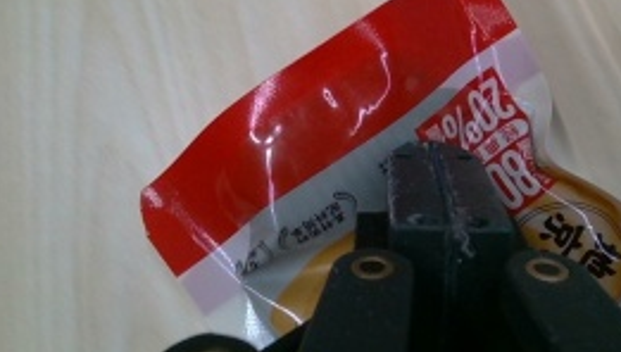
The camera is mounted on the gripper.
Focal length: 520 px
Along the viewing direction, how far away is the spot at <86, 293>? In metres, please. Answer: 0.120
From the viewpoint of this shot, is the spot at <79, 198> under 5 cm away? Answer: Nope
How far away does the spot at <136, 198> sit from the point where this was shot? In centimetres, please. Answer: 12.4
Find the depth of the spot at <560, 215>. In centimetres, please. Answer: 8.4
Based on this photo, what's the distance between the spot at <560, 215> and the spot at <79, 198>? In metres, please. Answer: 0.104
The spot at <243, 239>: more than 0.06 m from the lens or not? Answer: Yep
